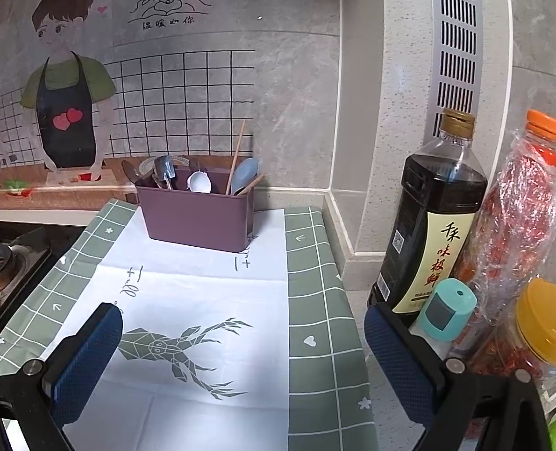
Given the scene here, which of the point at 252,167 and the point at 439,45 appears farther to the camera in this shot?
the point at 252,167

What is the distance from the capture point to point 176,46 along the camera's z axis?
397mm

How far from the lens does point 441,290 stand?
0.775ft

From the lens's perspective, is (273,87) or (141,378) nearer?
(141,378)

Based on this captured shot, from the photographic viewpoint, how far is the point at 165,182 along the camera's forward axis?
455 mm

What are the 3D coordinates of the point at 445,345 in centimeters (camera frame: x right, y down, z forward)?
(17.3, 12.0, 23.9)

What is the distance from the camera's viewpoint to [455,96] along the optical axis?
26.8 centimetres

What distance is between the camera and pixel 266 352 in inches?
11.96

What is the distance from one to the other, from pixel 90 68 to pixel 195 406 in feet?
1.88

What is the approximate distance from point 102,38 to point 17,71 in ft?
0.83

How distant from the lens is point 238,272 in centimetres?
41.8

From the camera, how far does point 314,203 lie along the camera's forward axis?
54.8 cm

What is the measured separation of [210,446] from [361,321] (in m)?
0.24

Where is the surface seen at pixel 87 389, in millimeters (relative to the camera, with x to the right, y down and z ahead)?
(-58, 53, 65)

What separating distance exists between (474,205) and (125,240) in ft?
1.69

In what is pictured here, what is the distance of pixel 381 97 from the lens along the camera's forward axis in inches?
10.89

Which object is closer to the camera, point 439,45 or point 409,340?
point 409,340
